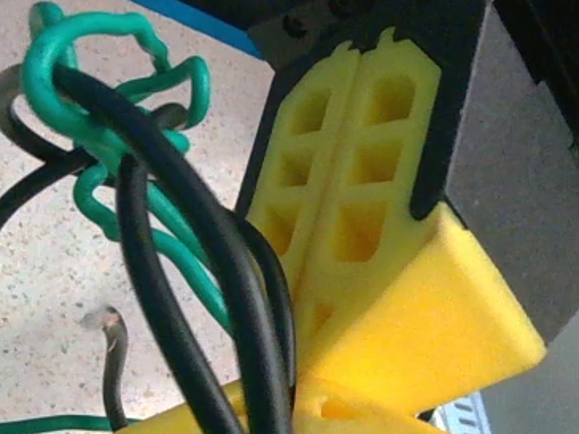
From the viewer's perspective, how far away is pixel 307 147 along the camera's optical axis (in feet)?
0.361

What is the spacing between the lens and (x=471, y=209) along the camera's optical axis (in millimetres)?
86

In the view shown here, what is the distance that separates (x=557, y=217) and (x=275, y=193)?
0.155 ft

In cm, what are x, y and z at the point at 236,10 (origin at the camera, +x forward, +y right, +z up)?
(64.5, -5.6, 22.0)

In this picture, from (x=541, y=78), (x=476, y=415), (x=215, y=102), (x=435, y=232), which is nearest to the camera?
(x=435, y=232)

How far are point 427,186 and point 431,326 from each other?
0.065 ft

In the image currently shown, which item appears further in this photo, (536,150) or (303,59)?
(303,59)

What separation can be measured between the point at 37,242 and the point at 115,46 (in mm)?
223

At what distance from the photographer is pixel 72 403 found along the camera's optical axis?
300 mm

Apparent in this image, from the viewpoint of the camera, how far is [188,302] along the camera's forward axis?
0.376 m

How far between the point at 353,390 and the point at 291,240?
0.084 feet

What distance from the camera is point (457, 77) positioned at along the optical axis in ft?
0.291

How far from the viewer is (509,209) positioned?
3.61 inches

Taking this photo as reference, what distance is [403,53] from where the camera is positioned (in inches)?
3.95

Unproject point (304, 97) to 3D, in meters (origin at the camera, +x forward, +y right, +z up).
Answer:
(0.115, 0.003, 0.022)

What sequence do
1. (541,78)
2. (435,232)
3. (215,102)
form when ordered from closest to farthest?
(435,232)
(541,78)
(215,102)

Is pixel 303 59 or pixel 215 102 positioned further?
pixel 215 102

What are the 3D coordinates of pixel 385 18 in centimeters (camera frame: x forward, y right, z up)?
(10.8, 1.7, 3.5)

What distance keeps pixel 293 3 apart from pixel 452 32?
0.191 feet

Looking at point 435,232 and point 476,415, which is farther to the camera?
point 476,415

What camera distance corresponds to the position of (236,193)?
1.533 feet

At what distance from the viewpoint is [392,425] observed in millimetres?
76

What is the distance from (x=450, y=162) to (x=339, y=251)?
23mm
